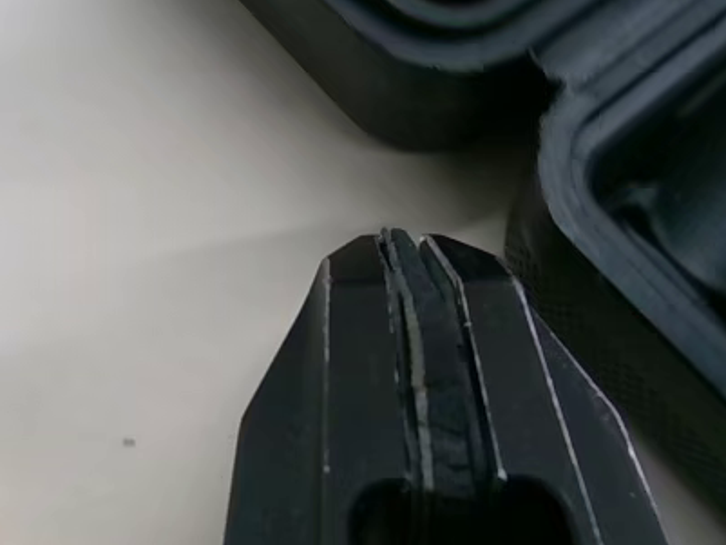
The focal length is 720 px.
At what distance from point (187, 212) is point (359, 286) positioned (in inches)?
2.00

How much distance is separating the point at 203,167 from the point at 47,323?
3.4 centimetres

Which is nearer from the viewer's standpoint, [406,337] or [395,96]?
[406,337]

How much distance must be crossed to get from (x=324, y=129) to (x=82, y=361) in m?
0.053

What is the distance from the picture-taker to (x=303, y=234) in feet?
0.367

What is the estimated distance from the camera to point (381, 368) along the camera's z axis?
63 millimetres

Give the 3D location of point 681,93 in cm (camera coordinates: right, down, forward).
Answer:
(4.6, -2.6, 10.2)

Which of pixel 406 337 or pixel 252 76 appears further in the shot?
pixel 252 76

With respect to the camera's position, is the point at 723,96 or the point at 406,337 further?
the point at 723,96

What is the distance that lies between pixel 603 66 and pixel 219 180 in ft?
0.199

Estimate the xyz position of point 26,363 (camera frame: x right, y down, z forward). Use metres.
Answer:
(-0.051, 0.014, 0.107)

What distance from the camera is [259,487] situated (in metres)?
0.055

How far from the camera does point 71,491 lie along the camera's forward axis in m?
0.100

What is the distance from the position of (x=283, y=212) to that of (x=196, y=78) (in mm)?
29

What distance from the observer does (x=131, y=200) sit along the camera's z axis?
115 millimetres

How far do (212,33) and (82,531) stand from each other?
0.083m

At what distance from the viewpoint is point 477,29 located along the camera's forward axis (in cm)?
10.1

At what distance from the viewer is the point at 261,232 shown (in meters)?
0.112

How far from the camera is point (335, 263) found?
0.250 ft

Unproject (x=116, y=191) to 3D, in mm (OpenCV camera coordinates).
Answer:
(-40, -13, 115)

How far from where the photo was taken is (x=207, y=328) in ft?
0.353
